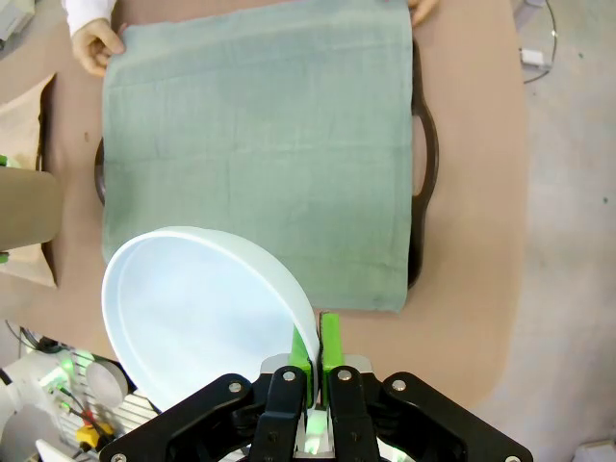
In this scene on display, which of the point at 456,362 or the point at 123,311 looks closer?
the point at 123,311

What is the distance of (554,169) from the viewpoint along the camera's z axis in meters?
1.076

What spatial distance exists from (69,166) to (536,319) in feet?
5.014

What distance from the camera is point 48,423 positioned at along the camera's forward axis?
80.4 centimetres

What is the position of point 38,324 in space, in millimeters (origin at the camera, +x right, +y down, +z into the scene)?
(-534, 171, 531)

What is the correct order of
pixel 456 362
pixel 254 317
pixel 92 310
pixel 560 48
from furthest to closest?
pixel 560 48 > pixel 92 310 > pixel 456 362 > pixel 254 317

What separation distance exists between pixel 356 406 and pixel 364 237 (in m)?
0.290

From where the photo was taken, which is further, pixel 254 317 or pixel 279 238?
pixel 279 238

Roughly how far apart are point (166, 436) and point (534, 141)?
4.585ft

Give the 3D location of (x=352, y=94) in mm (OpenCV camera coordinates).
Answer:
(47, -153, 350)

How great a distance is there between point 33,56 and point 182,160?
45.3cm

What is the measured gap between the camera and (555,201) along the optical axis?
109.2 centimetres

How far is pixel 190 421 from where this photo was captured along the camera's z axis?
0.087 metres

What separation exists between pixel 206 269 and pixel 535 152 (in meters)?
1.333

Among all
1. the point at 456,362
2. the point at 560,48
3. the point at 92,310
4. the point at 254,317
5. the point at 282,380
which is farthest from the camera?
the point at 560,48

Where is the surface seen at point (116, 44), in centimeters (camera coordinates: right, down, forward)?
(-26.9, -27.2, 38.5)

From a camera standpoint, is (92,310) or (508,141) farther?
(92,310)

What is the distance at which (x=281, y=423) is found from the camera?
0.085 metres

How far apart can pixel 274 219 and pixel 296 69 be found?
17.2 centimetres

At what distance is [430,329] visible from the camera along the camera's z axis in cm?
37.6

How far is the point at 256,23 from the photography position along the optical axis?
363mm

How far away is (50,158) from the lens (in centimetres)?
46.3

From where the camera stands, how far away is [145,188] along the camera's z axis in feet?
1.380
